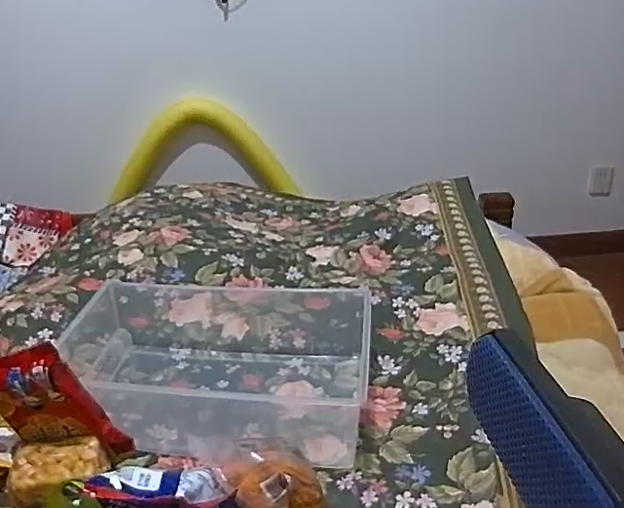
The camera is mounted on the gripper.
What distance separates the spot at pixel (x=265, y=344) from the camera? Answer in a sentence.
It's 0.58 m away.
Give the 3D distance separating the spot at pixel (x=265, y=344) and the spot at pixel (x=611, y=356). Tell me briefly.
0.35 m
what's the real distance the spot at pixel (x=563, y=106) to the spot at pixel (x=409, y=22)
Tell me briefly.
About 0.55 m, straight-line.
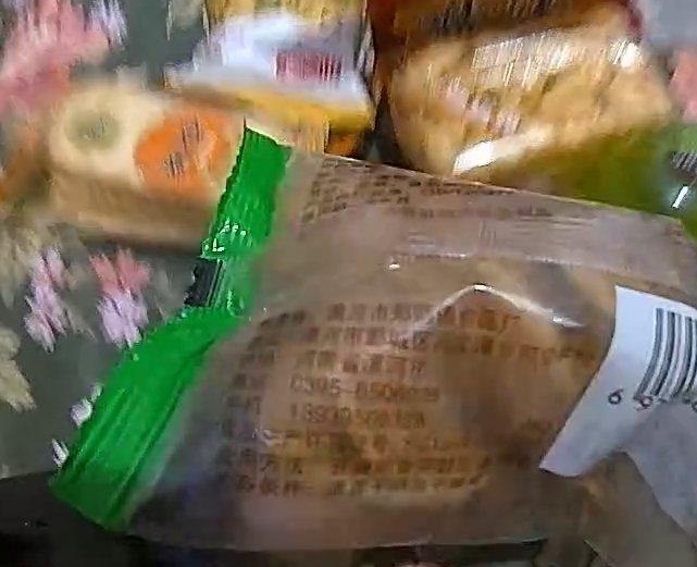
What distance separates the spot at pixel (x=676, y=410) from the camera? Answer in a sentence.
It's 0.08 m away.
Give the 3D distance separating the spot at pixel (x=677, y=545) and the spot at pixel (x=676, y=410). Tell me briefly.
0.02 m
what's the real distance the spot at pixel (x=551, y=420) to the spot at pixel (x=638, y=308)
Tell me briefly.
About 0.02 m, straight-line.
